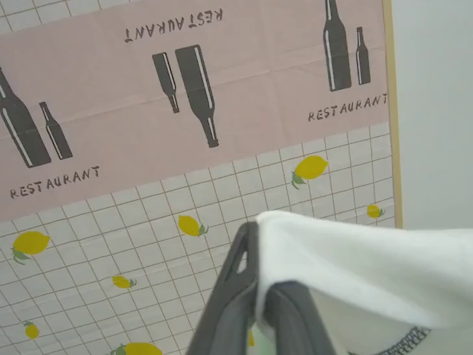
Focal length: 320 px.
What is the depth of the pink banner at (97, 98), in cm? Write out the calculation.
Physical span: about 29.9 cm
Edge pixels: (76, 18), (121, 187)
Apparent span = sqrt((121 - 76)^2 + (187 - 18)^2) = 175 px
Distance = focal length * physical span / apparent span = 320 * 29.9 / 175 = 54.7 cm
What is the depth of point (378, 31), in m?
0.613
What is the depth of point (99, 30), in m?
0.532
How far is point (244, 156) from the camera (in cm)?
65.0
